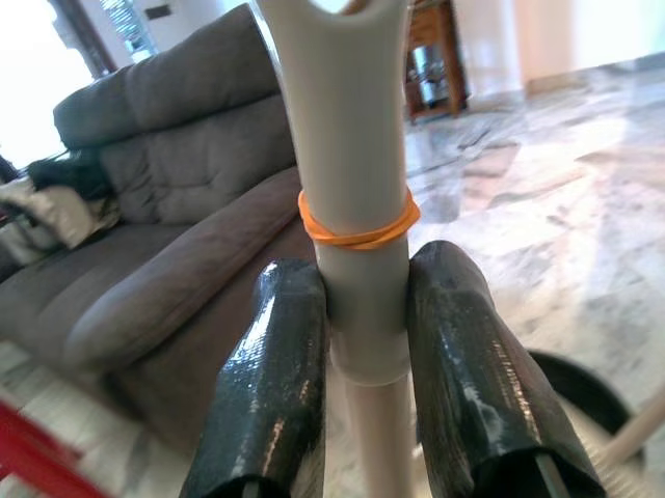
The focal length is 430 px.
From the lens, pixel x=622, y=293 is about 1026 mm away.
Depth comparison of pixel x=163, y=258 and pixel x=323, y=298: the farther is pixel x=163, y=258.
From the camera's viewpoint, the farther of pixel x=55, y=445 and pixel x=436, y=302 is pixel x=55, y=445.
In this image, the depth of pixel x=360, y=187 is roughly 74 mm.
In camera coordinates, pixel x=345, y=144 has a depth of 70 mm.
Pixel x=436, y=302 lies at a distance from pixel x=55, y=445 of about 1407 mm.
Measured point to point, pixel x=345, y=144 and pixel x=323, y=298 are 31 mm apart.
